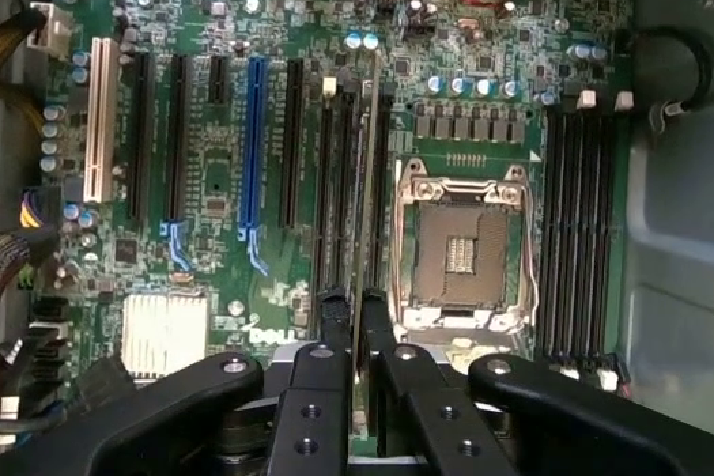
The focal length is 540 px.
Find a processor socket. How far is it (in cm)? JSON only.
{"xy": [461, 249], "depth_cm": 29.0}
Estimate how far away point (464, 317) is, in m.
0.288
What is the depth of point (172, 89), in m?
0.282
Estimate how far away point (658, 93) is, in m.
0.273
